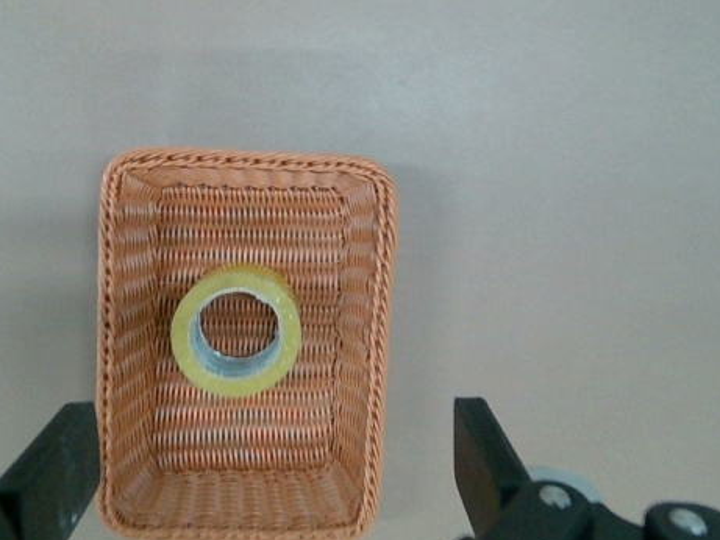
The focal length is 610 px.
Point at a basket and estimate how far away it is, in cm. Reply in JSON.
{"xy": [278, 464], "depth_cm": 57.6}
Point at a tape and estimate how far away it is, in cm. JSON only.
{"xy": [220, 373], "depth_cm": 52.6}
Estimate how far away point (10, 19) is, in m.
0.534
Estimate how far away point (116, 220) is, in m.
0.498
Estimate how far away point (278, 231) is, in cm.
55.3
